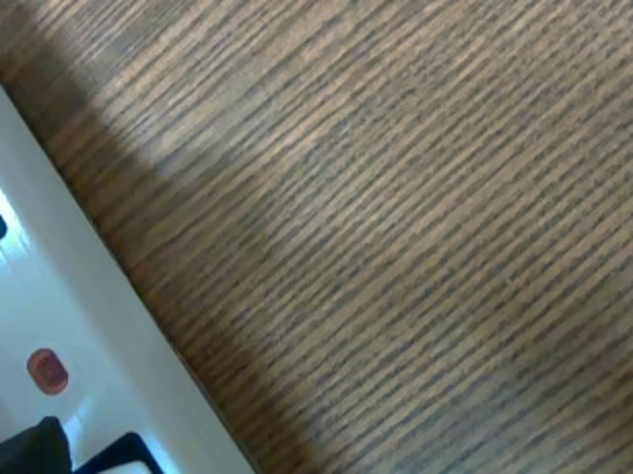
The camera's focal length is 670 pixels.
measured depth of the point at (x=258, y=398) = 12.1 cm
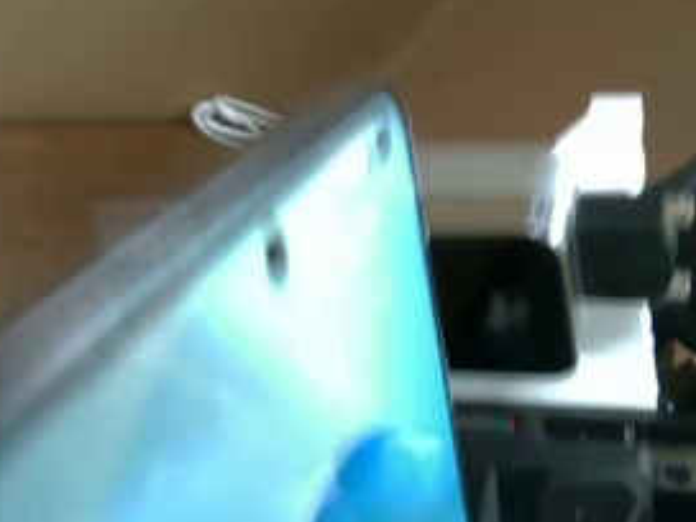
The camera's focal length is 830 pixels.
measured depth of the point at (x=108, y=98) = 80.9 cm
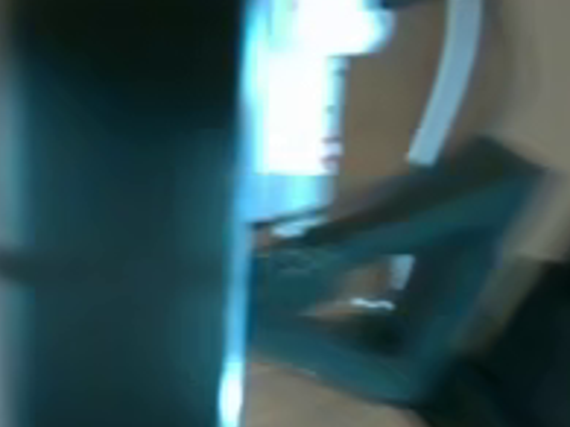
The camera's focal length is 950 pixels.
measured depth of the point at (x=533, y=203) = 20.6 cm
